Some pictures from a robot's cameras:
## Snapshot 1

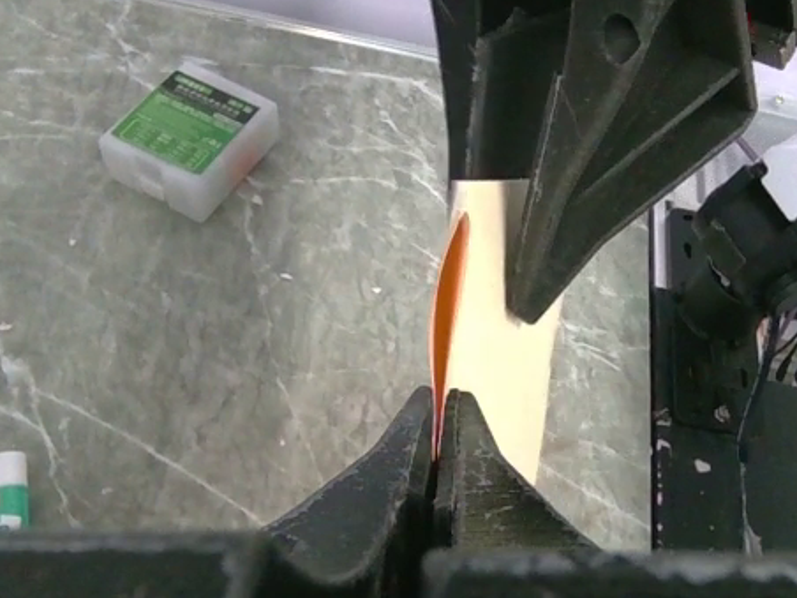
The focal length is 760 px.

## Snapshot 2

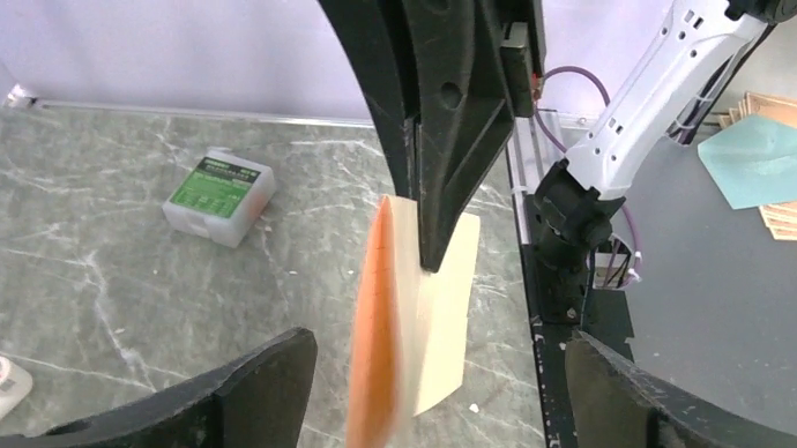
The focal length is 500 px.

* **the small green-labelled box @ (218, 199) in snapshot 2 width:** 9.5 cm
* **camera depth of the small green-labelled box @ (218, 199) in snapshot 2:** 58.3 cm
